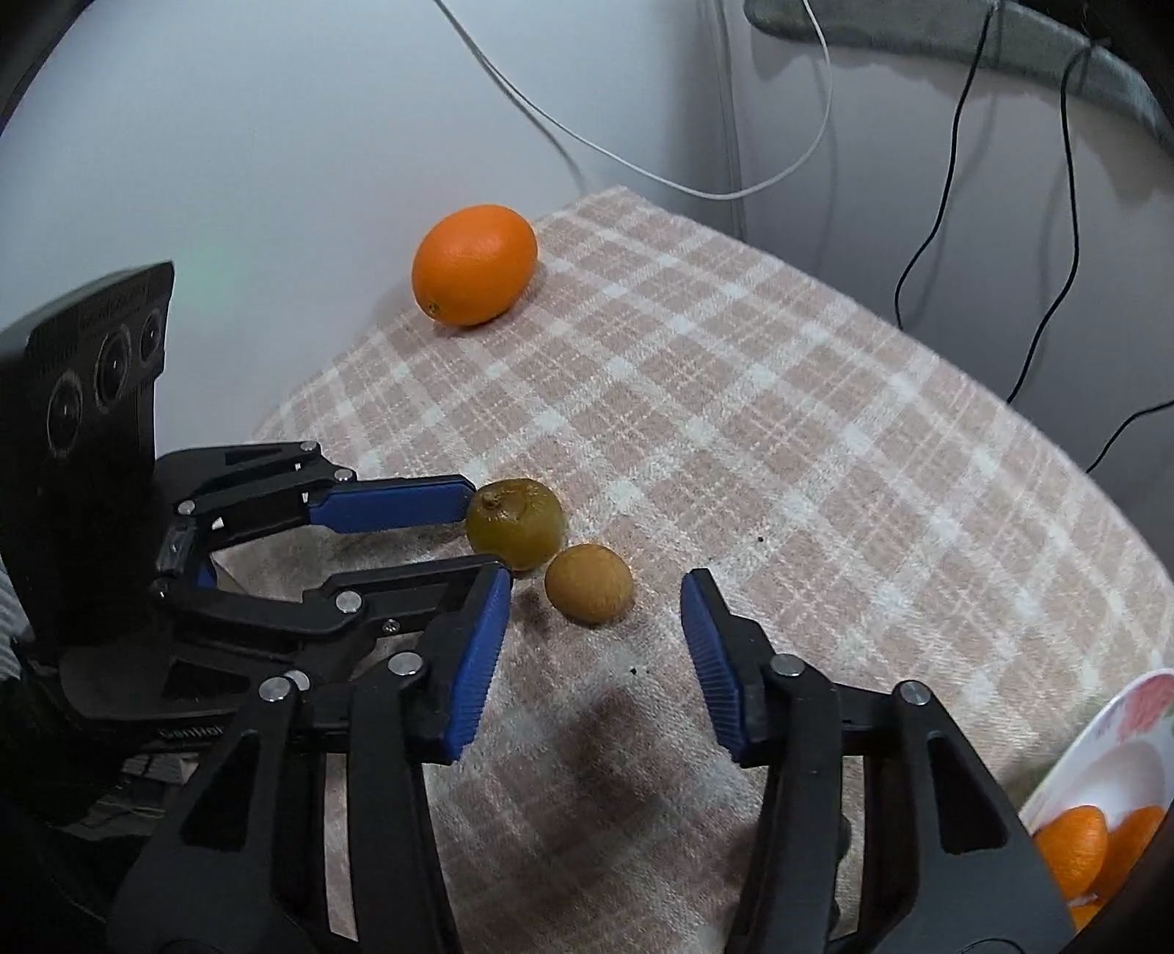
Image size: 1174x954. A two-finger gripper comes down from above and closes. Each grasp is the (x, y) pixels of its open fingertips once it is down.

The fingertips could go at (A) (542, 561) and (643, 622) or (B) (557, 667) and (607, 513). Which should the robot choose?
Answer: B

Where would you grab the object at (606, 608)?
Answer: [[586, 657], [595, 530]]

